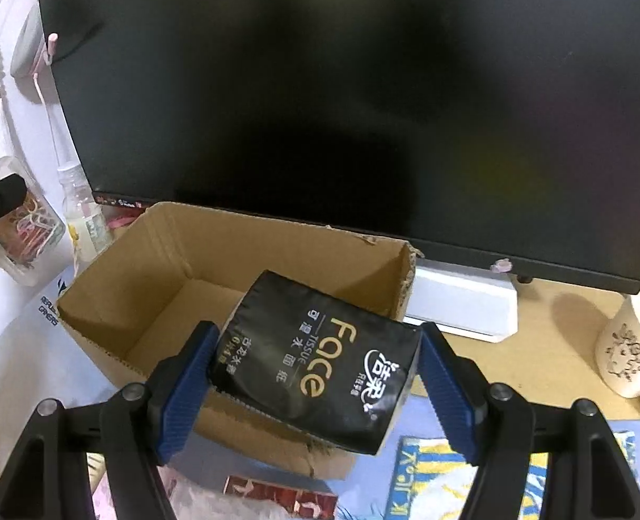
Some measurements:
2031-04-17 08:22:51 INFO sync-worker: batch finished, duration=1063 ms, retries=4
Q1. Camera-to-spot at pixel column 377, row 365 range, in millimetres? Leave out the unit.
A1. 102

Q2. From the camera, how far is the cardboard box at pixel column 150, row 261, in millimetres? Leave out the unit.
A2. 283

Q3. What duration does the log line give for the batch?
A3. The log gives a batch duration of 1063 ms.

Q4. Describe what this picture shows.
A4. A black two-fingered gripper is around a black packet of tissues over an open box, on a cluttered desk in front of a dark screen.

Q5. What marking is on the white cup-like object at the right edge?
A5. It has dark writing or a drawn design on its side.

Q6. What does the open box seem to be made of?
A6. Brown cardboard

Q7. Depth order question: does the large dark monitor at pixel column 371, row 76 come after the spot at pixel column 136, row 99 going away from the camera?
A7. No.

Q8. Compute the depth of the spot at pixel column 573, row 268 in camera coordinates. Answer in millimetres. Leave out the unit.
A8. 207

